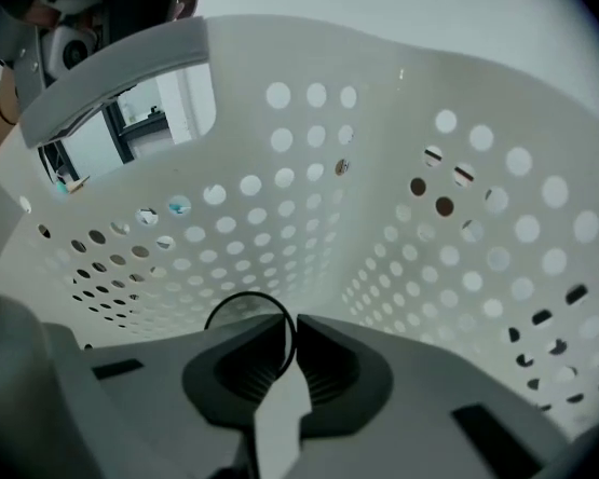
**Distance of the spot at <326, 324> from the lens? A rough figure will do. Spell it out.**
ninety millimetres

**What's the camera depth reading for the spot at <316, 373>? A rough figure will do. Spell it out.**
eighty-four millimetres

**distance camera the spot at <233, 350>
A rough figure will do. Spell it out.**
sixty millimetres

